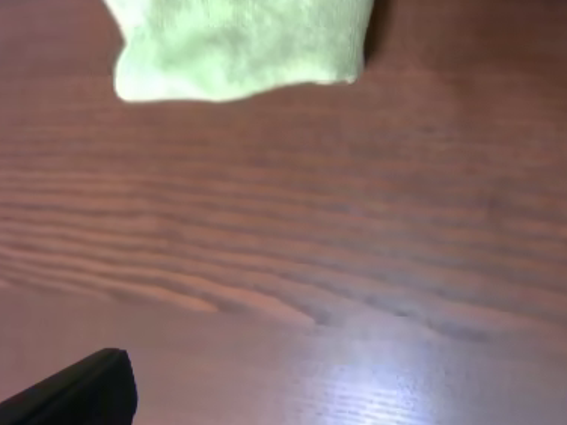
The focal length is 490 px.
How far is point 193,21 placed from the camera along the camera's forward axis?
0.269 metres

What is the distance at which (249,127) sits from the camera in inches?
11.36

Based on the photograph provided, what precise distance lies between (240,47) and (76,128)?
138mm

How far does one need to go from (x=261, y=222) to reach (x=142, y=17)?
0.130 meters

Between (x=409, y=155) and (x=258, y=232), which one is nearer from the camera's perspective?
(x=409, y=155)

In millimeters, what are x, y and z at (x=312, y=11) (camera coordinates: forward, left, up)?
(249, -15, 103)

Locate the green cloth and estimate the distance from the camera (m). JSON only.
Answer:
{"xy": [245, 12], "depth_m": 0.262}

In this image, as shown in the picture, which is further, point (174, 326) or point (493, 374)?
point (174, 326)

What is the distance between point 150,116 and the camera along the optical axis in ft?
1.033

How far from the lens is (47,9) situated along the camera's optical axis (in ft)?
1.130

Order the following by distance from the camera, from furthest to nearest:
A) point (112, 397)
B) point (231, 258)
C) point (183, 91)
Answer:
point (231, 258) > point (183, 91) > point (112, 397)

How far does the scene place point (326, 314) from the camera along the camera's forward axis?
0.273 m

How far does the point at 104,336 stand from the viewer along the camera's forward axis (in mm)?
332

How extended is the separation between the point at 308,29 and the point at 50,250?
22.5 centimetres

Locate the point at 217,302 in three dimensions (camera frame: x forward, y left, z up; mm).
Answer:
(299, 37, -53)

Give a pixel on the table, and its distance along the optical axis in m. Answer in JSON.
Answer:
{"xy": [499, 202], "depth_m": 0.236}

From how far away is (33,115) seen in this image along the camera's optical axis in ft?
1.149

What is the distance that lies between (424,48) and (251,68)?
0.300 ft

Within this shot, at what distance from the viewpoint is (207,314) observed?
30.3 cm
